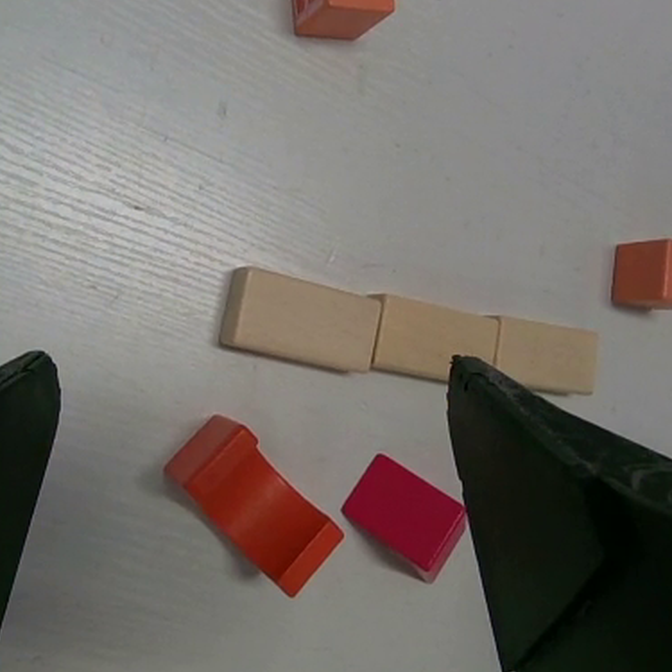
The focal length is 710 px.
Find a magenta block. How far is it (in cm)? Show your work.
Pixel: (405, 516)
Edges: (385, 547), (427, 483)
Apparent span = sqrt((427 - 385)**2 + (547 - 483)**2) = 77 px
Physical span ~ 3.1 cm
Depth = focal length * physical span / apparent span = 710 * 3.1 / 77 = 28.6 cm
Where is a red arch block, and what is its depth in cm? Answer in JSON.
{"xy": [255, 504], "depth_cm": 26.1}
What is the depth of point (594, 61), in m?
0.350
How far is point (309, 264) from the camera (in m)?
0.286
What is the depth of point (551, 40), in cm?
33.9
